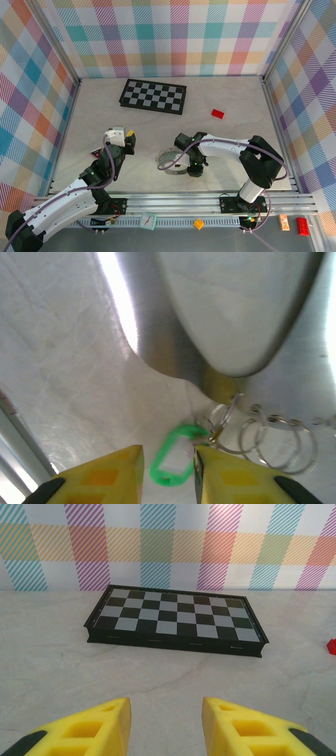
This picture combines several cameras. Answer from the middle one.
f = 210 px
**How far is the green key near (170, 462) from where the fingertips are?**
2.2 centimeters

